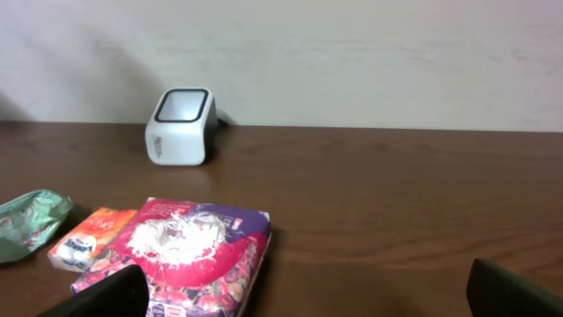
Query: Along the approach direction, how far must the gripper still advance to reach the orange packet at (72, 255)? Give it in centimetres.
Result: Close to 16 centimetres.
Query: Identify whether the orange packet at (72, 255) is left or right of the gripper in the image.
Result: Easy: left.
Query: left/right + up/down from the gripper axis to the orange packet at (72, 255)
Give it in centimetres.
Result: It's 21 centimetres to the left and 12 centimetres down.
